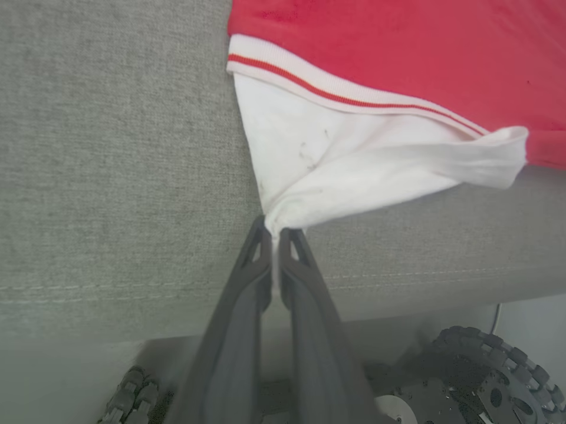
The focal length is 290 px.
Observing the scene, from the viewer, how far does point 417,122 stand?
0.156 meters

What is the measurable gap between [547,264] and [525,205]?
0.207 feet

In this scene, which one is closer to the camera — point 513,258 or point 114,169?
point 114,169

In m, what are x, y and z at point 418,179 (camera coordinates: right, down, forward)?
(0.070, -0.017, 0.147)

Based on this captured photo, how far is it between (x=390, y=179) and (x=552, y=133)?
16.2 cm

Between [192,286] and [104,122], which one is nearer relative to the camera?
[104,122]

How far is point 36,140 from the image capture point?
114mm

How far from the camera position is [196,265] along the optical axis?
141mm

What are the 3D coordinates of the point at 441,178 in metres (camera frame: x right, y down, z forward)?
(0.085, -0.018, 0.151)

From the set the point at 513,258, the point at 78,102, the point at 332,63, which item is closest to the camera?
the point at 78,102

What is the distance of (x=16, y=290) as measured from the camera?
0.396 feet

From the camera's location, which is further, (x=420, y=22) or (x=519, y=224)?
(x=519, y=224)

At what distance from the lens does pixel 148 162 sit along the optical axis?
12.8 cm

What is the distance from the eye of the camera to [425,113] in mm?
158

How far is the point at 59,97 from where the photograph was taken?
0.117m

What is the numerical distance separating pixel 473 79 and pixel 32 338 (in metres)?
0.282

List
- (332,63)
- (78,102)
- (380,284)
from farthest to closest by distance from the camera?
(380,284), (332,63), (78,102)

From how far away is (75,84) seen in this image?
119 mm

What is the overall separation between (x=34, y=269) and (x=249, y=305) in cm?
11.2

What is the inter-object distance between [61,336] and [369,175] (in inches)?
6.51

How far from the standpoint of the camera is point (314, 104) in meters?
0.145

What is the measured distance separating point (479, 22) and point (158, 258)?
0.800 ft

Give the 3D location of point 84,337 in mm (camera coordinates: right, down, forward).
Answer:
(-94, 60, 137)
